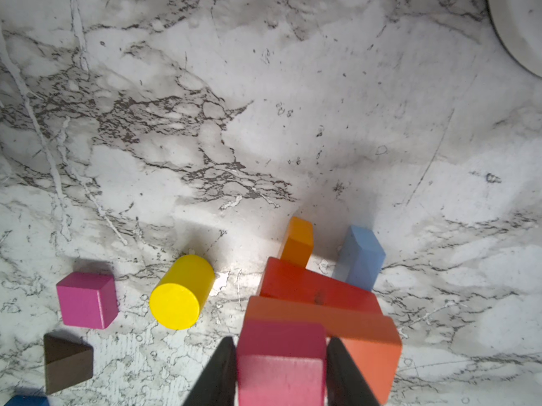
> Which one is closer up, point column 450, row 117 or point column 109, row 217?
point column 450, row 117
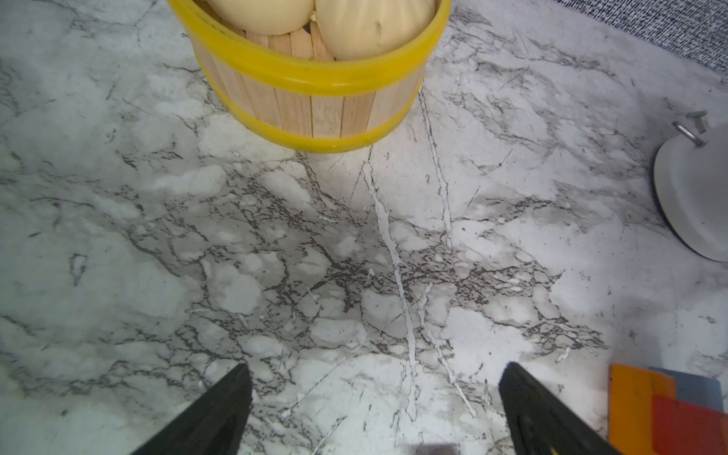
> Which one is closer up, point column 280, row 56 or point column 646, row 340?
point column 280, row 56
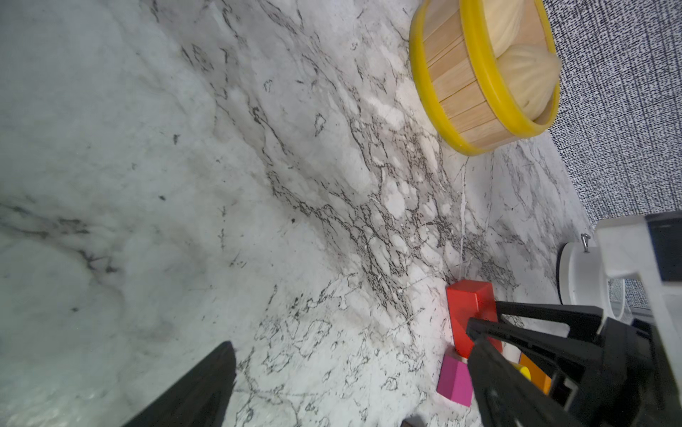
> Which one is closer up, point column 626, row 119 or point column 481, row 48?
point column 481, row 48
